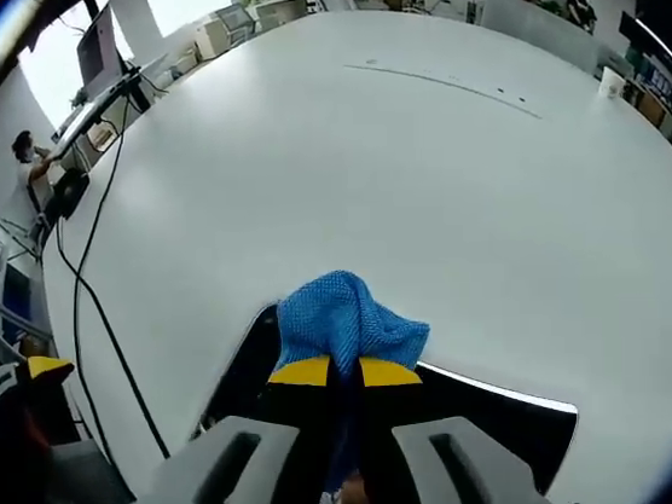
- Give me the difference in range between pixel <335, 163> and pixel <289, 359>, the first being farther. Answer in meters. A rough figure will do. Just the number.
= 0.09
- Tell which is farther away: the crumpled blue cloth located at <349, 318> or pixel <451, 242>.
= pixel <451, 242>
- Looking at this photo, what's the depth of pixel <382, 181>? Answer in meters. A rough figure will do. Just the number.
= 0.19
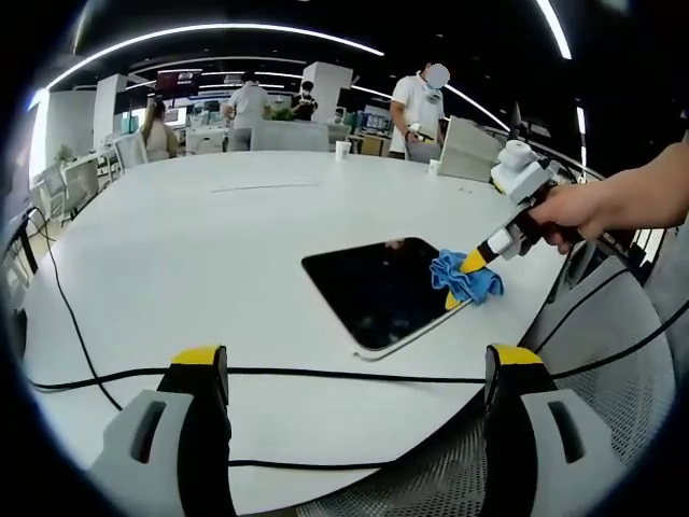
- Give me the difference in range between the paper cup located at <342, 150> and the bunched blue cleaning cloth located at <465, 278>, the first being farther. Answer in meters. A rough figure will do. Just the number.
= 0.73
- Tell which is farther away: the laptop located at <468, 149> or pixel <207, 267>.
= laptop located at <468, 149>
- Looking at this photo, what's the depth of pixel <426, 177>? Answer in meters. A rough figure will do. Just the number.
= 1.07
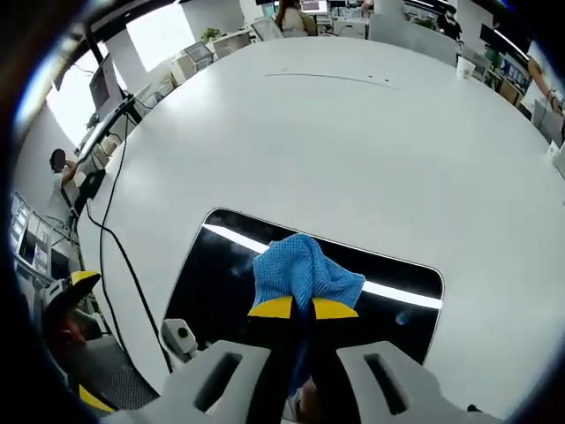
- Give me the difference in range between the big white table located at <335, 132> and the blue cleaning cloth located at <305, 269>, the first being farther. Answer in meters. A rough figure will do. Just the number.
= 0.10
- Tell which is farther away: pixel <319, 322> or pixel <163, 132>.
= pixel <163, 132>
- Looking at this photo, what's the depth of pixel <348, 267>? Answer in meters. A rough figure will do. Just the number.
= 0.13
